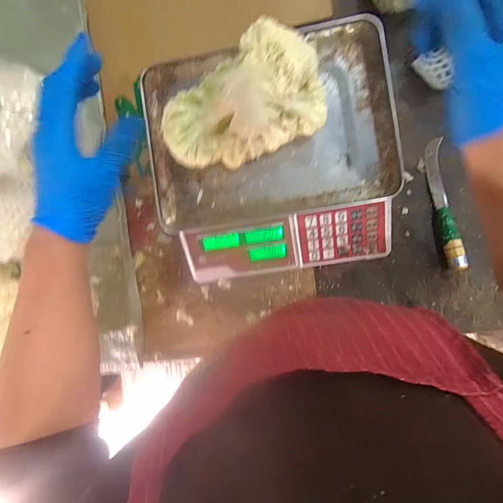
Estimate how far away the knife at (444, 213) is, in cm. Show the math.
Edges: (429, 142), (456, 271)
Physical span across the line of sight ≈ 20.1 cm
Span in the image = √((456 - 429)² + (271 - 142)²) = 132 px
Focal length ≈ 320 px
Distance = focal length × physical span / span in the image = 320 × 20.1 / 132 = 48.7 cm
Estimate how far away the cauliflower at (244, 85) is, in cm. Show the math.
Edges: (182, 165), (312, 46)
Physical span across the line of sight ≈ 20.8 cm
Span in the image = √((312 - 182)² + (165 - 46)²) = 176 px
Distance = focal length × physical span / span in the image = 320 × 20.8 / 176 = 37.8 cm
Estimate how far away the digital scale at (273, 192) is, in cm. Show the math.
Edges: (151, 168), (399, 132)
Physical span across the line of sight ≈ 37.2 cm
Span in the image = √((399 - 151)² + (168 - 132)²) = 251 px
Distance = focal length × physical span / span in the image = 320 × 37.2 / 251 = 47.4 cm
